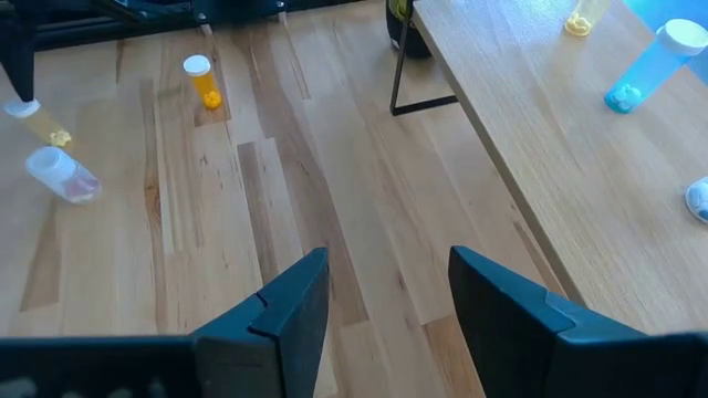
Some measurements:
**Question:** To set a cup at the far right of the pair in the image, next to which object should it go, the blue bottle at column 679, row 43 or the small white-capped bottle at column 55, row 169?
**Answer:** the blue bottle

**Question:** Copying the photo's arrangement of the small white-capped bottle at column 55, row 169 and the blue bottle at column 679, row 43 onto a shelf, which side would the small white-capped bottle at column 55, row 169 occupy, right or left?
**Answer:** left

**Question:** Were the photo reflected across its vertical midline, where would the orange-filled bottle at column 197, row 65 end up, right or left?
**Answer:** right

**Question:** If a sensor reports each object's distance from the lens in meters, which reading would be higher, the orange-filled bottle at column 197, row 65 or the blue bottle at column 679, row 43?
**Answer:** the orange-filled bottle

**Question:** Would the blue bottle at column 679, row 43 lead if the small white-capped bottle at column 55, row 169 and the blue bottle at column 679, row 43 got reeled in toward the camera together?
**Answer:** yes

